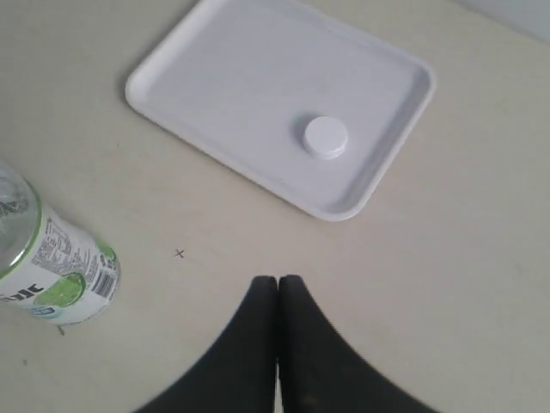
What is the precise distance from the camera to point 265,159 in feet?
1.315

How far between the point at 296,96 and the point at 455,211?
0.185m

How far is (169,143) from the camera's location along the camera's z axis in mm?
410

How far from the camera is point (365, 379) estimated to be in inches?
2.74

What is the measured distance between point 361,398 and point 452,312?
31.7 cm

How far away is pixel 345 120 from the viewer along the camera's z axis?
1.367 ft

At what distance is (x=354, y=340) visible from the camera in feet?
1.103

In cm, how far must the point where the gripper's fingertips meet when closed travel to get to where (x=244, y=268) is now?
24.3

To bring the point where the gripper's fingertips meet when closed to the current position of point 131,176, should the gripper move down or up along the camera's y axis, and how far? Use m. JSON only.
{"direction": "up", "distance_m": 0.046}

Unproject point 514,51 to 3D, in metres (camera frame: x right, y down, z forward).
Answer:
(0.251, -0.145, 0.446)

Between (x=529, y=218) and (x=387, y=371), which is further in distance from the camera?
(x=529, y=218)

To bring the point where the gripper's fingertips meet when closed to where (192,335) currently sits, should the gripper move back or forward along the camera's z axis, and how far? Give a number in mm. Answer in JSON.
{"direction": "forward", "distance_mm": 218}

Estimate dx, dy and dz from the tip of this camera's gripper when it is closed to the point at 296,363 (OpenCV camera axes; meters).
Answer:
(0.003, -0.003, -0.045)

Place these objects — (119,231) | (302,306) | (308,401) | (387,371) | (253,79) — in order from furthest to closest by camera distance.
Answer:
(253,79) → (119,231) → (387,371) → (302,306) → (308,401)

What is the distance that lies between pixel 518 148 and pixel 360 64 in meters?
0.172

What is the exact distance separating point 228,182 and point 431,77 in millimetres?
233

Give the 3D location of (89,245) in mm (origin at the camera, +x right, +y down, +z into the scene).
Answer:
(-133, 40, 309)

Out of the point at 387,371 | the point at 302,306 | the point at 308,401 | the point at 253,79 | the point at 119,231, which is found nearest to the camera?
the point at 308,401

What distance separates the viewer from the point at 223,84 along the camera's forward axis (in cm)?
43.6

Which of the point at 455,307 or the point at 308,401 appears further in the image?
the point at 455,307

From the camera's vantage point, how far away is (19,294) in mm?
253

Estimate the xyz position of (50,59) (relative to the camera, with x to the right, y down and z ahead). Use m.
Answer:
(-0.236, -0.138, 0.452)

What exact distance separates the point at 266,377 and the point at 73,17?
51.1cm

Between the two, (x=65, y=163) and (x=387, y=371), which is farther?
(x=65, y=163)

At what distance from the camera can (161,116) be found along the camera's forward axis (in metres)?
0.421

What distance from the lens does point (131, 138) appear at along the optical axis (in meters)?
0.412

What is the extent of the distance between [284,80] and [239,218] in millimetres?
156
